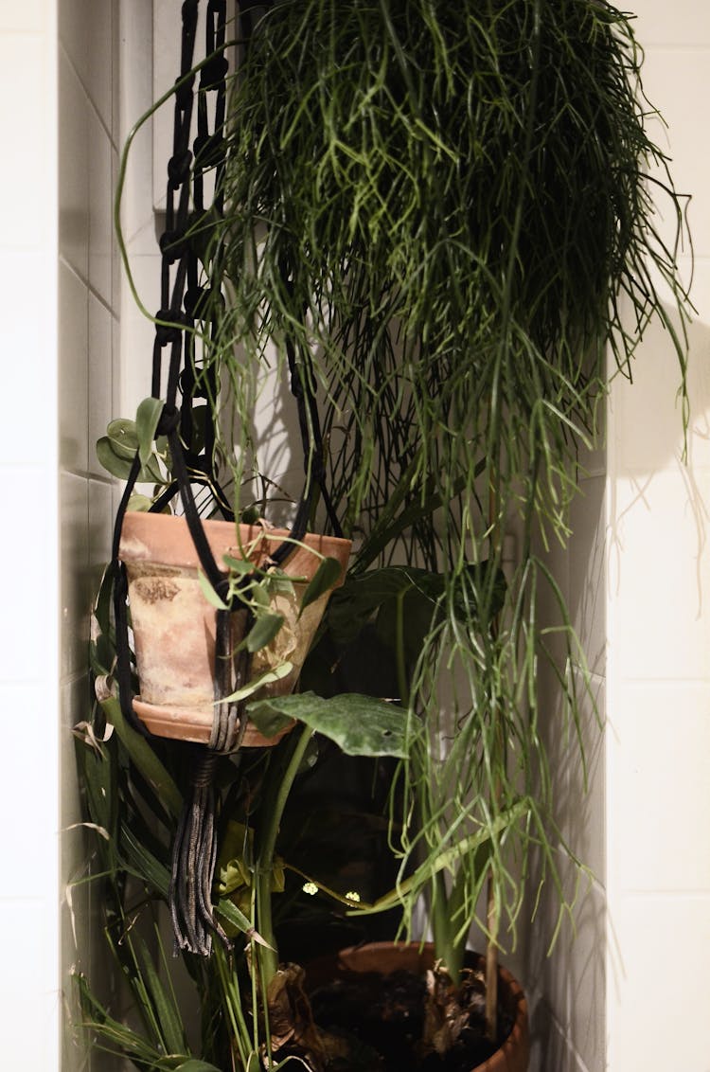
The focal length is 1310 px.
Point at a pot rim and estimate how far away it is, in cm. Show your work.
Position in the image: (220, 538)
Edges: (121, 536), (350, 546)
Span in pixels = √((350 - 121)² + (546 - 536)²) = 229 px
Real span ≈ 16.1 cm
Depth = focal length × real span / span in pixels = 1310 × 16.1 / 229 = 92.1 cm
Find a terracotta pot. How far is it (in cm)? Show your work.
Position in the image: (194, 618)
Edges: (153, 732), (250, 527)
Span in pixels = √((250 - 153)² + (732 - 527)²) = 227 px
Real span ≈ 16.0 cm
Depth = focal length × real span / span in pixels = 1310 × 16.0 / 227 = 92.3 cm
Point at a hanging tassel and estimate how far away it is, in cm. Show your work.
Position in the image: (204, 798)
Edges: (187, 950), (236, 612)
Span in pixels = √((236 - 187)² + (950 - 612)²) = 342 px
Real span ≈ 25.1 cm
Depth = focal length × real span / span in pixels = 1310 × 25.1 / 342 = 96.1 cm
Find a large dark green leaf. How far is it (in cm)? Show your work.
Position in the image: (409, 602)
Edges: (328, 614), (504, 590)
Span in pixels = √((504 - 328)² + (614 - 590)²) = 178 px
Real span ≈ 14.0 cm
Depth = focal length × real span / span in pixels = 1310 × 14.0 / 178 = 103.0 cm
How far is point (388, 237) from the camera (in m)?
0.90
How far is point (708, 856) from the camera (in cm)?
100.4
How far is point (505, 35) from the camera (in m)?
0.90
